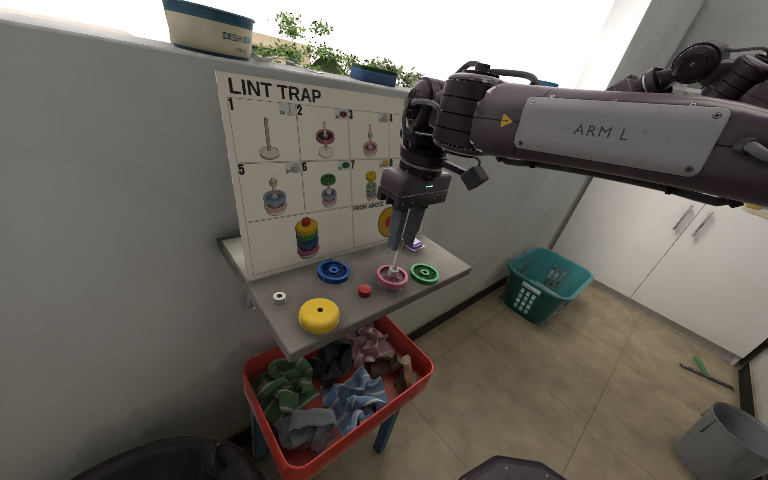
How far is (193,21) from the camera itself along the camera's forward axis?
1.354ft

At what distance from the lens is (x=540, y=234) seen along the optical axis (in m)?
2.111

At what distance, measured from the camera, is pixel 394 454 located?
3.380 feet

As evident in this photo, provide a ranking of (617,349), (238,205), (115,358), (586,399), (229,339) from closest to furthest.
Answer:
(238,205) < (115,358) < (229,339) < (586,399) < (617,349)

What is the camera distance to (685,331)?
1971mm

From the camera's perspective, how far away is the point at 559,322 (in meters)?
1.853

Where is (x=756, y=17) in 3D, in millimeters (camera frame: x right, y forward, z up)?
(2221, 1759, 1327)

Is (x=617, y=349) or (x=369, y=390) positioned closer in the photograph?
(x=369, y=390)

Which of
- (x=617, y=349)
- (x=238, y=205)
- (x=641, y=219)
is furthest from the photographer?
(x=641, y=219)

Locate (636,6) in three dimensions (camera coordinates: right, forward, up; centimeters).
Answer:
(118.7, 138.7, 109.8)

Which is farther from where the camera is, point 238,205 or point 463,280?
point 463,280

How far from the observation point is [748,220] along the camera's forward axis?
1.648m

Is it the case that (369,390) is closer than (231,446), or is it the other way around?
(231,446)

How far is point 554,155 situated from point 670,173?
0.260ft

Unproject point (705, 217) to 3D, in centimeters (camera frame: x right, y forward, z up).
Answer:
(192.6, 176.8, 13.5)

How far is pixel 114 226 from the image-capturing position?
1.481 feet

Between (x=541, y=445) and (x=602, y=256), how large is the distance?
62.91 inches

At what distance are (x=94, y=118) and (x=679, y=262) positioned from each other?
2.742 meters

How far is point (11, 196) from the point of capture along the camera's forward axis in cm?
36.7

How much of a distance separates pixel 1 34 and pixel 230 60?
0.224 meters

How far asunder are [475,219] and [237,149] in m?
1.051

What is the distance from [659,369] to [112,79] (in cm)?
248.0

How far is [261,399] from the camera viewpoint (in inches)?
26.82
